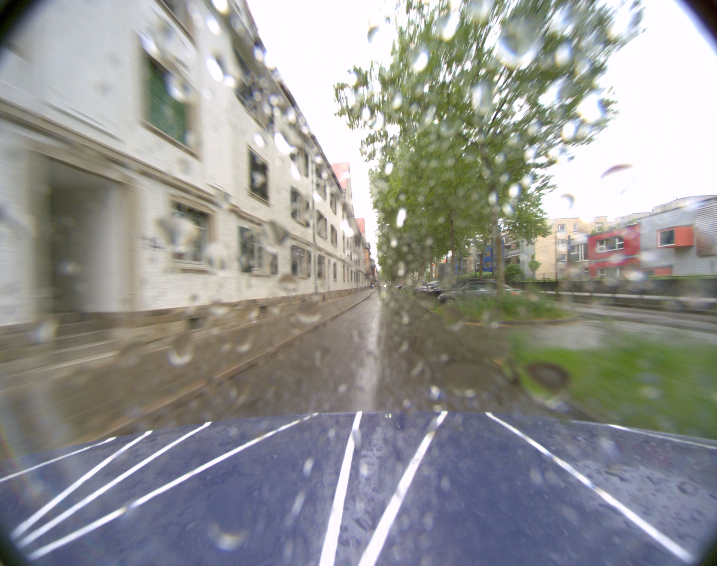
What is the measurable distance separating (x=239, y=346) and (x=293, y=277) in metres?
6.62

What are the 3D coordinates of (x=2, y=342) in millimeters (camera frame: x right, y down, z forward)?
(-4726, 748, 3328)

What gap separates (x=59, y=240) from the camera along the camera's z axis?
5.12 metres

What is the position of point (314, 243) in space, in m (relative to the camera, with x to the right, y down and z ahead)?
(-2.87, -2.64, 15.77)

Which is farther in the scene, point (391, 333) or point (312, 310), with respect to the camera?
point (312, 310)

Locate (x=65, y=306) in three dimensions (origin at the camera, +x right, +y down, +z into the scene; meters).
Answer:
(-6.00, 0.41, 5.14)

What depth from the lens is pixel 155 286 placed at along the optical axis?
5.45m

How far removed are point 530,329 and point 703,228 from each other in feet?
89.4

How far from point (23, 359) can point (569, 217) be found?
61868 millimetres

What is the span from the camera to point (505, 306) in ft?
30.5

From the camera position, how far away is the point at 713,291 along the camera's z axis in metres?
9.26

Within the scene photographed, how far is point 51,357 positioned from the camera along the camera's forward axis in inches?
165

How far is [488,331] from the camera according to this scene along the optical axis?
28.2 ft

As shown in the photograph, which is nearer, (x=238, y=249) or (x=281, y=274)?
(x=238, y=249)

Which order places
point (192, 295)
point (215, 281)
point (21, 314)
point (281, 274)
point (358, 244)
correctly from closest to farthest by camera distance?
point (21, 314) → point (192, 295) → point (215, 281) → point (281, 274) → point (358, 244)

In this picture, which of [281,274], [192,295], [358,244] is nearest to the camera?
[192,295]

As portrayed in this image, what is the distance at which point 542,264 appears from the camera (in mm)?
46497

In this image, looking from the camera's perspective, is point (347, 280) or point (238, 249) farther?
point (347, 280)

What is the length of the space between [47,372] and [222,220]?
4.90 meters

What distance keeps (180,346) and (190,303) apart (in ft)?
3.53

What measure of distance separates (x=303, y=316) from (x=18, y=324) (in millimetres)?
7932

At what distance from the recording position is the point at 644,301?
38.5 feet

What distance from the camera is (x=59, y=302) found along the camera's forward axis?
5.16 metres
